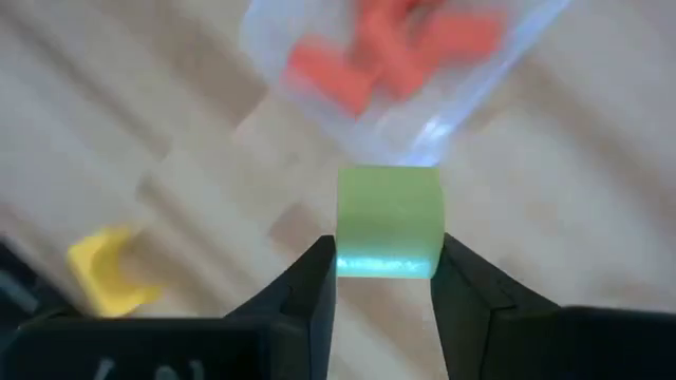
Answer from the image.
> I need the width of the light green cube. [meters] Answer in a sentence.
Measured across, the light green cube comes to 0.03 metres.
